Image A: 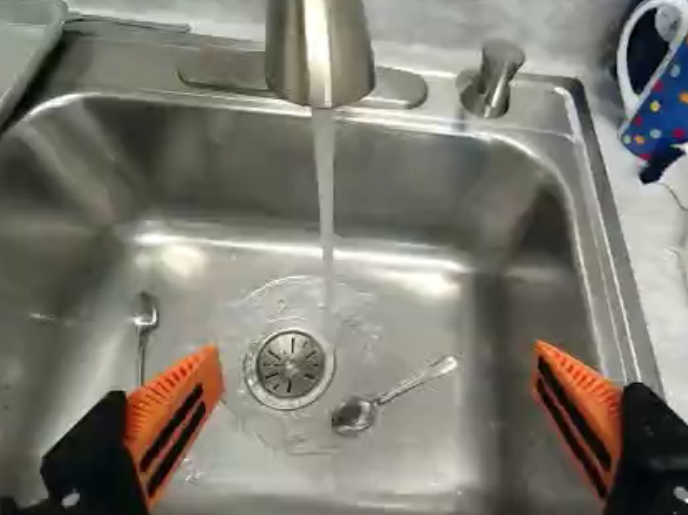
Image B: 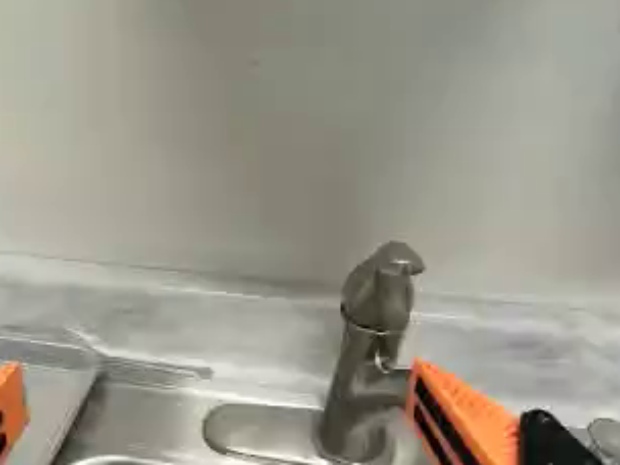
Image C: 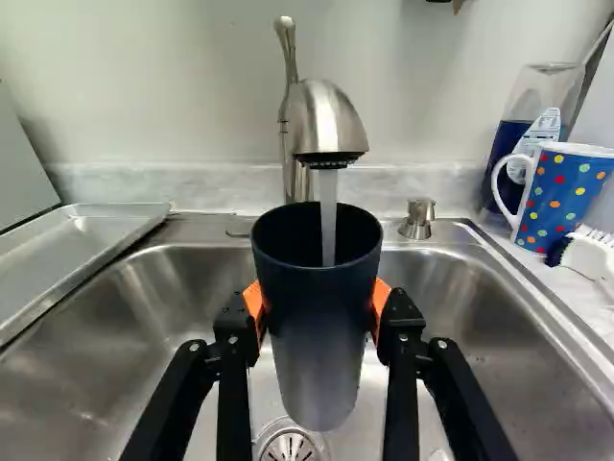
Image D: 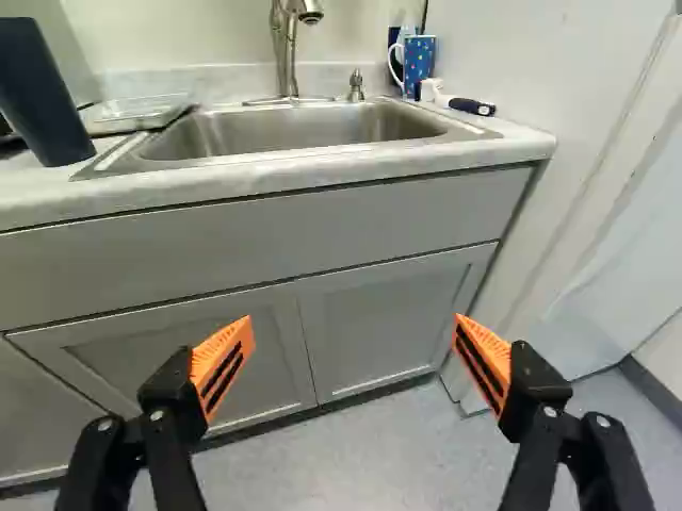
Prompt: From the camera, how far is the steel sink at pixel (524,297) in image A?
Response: The steel sink at pixel (524,297) in image A has a depth from the camera of 41.3 cm.

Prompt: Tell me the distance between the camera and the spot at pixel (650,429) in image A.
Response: Measured from the camera, the spot at pixel (650,429) in image A is 10.8 cm away.

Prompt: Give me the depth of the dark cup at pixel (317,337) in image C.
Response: The camera depth at the dark cup at pixel (317,337) in image C is 11.7 cm.

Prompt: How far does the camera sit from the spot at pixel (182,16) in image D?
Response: The estimated depth of the spot at pixel (182,16) in image D from the camera is 62.8 cm.

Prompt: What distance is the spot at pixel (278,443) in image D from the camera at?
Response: The range from the camera to the spot at pixel (278,443) in image D is 74.9 cm.

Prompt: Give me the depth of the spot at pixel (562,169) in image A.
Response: The distance between the lens and the spot at pixel (562,169) in image A is 38.1 cm.

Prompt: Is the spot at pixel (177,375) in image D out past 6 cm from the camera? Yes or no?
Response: yes

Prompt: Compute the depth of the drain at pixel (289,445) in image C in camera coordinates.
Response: The distance between the camera and the drain at pixel (289,445) in image C comes out to 32.0 cm.

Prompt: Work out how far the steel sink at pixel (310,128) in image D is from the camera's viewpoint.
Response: Measured from the camera, the steel sink at pixel (310,128) in image D is 72.5 cm away.

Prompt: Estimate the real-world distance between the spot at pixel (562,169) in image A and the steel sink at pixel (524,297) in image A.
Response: A string stretched from the spot at pixel (562,169) in image A to the steel sink at pixel (524,297) in image A would measure 13.7 cm.

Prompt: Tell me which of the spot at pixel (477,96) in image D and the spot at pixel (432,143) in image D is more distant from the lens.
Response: Of the pair the spot at pixel (477,96) in image D and the spot at pixel (432,143) in image D, the one farther out is the spot at pixel (477,96) in image D.

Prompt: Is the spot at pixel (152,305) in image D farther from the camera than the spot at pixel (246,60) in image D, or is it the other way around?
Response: Between the spot at pixel (152,305) in image D and the spot at pixel (246,60) in image D, the more distant from the lens is the spot at pixel (246,60) in image D.

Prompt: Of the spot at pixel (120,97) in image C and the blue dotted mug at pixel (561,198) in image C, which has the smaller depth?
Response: Between the spot at pixel (120,97) in image C and the blue dotted mug at pixel (561,198) in image C, the lens is nearest to the blue dotted mug at pixel (561,198) in image C.

